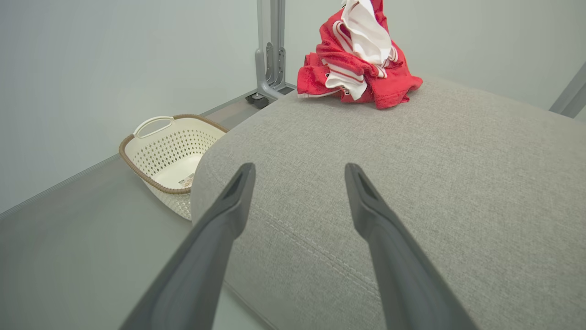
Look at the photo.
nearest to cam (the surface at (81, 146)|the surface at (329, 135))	surface at (329, 135)
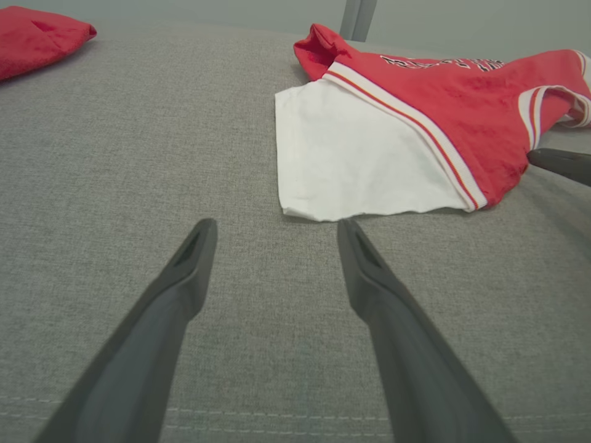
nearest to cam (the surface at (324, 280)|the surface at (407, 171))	surface at (324, 280)
